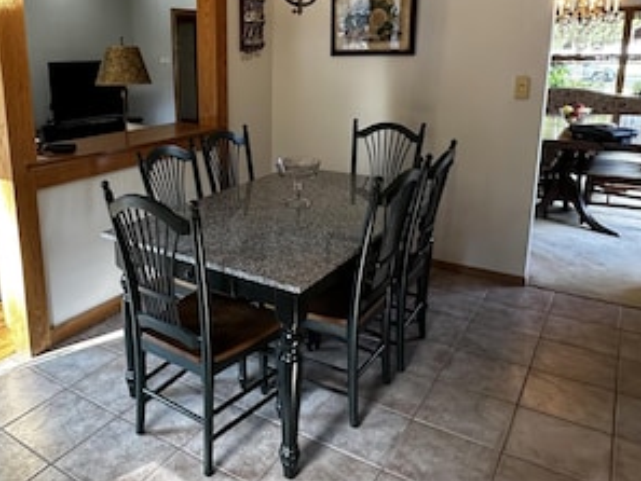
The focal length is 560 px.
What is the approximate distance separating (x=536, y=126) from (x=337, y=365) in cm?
179

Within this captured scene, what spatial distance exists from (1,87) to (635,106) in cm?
499

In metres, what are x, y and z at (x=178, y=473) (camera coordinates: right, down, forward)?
(-0.51, 0.80, 2.01)

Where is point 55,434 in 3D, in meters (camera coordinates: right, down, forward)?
(-1.04, 0.74, 2.13)

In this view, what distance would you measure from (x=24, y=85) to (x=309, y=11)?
2.10m

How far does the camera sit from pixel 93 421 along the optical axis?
2218mm

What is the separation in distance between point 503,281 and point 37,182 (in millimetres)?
2759

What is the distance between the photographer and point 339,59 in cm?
377

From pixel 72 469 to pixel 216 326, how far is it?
707 mm

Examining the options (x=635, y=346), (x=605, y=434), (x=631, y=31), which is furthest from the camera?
(x=631, y=31)

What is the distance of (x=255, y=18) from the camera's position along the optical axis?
3655 mm

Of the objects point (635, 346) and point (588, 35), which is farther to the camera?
point (588, 35)

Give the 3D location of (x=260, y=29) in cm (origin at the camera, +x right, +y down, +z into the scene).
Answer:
(-44, -148, 373)

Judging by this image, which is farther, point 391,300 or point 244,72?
point 244,72

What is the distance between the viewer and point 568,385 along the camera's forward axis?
2.71 metres

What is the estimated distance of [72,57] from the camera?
20.0 feet

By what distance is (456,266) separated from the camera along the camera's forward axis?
3.87 m

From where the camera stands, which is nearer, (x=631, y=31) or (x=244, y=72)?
(x=244, y=72)

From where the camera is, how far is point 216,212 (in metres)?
2.38

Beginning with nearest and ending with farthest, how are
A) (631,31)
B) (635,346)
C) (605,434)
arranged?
(605,434) → (635,346) → (631,31)

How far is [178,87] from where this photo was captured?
6667 mm

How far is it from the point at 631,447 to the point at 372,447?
0.92 m

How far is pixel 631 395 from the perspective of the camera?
2.67 metres
